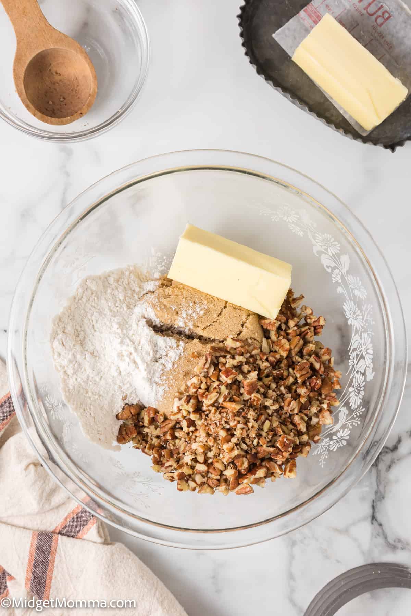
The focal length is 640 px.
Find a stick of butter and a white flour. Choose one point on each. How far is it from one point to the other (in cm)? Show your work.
Stick of butter: at (231, 271), depth ≈ 43.7 cm
White flour: at (110, 350), depth ≈ 45.1 cm
Offset in the image plane ≈ 10.0 cm
Depth offset = 45.1 - 43.7 = 1.4 cm
Straight-line distance = sqrt(offset in the image plane^2 + depth offset^2) = sqrt(10.0^2 + 1.4^2) = 10.1 cm
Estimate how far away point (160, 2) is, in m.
0.47
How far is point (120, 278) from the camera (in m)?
0.47
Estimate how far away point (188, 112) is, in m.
0.48
